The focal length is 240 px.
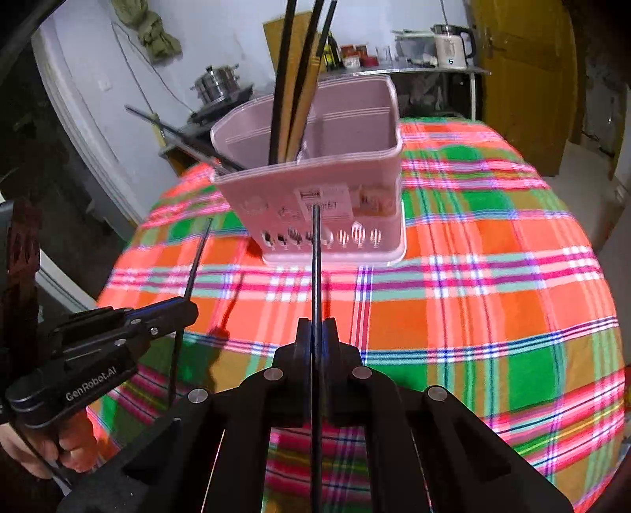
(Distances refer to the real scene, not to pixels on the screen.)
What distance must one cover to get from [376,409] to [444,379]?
0.108 metres

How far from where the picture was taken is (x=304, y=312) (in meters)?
0.200

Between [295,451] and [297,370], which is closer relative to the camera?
[297,370]

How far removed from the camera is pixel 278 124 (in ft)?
0.400

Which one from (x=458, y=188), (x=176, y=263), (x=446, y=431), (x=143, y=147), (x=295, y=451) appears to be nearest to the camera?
(x=446, y=431)

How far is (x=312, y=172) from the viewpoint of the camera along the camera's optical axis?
146mm

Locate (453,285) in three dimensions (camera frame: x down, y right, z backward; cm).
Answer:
(1.7, 11.2, -17.1)

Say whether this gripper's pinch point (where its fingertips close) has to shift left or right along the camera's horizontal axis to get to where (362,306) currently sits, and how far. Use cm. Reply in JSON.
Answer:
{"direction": "right", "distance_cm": 3.8}

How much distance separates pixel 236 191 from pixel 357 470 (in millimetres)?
216

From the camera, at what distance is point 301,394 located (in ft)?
0.239

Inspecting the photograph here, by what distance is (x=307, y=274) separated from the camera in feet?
0.732

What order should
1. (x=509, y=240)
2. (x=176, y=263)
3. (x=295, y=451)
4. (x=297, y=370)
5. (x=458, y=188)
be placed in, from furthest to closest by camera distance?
1. (x=176, y=263)
2. (x=458, y=188)
3. (x=509, y=240)
4. (x=295, y=451)
5. (x=297, y=370)

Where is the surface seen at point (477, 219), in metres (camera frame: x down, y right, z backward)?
(-0.046, 0.164, -0.200)

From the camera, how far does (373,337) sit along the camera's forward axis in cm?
16.9

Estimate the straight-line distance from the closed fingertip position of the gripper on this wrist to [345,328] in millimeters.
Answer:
58

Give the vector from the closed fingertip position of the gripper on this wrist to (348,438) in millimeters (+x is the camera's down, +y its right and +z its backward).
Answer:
(78, 22, 0)

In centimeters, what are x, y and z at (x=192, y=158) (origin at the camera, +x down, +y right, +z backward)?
(-67.0, -76.5, -129.2)

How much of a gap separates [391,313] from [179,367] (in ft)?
0.668

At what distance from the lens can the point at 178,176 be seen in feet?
4.141

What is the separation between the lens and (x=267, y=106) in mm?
193

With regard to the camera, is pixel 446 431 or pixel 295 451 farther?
pixel 295 451

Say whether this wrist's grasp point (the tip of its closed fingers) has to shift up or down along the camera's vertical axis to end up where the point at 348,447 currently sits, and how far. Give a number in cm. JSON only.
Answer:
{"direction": "down", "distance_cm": 8.3}

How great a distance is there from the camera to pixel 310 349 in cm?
9.5

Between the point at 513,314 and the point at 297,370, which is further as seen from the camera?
the point at 513,314

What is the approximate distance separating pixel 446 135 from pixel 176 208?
504 millimetres

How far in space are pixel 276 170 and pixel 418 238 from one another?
14.1 cm
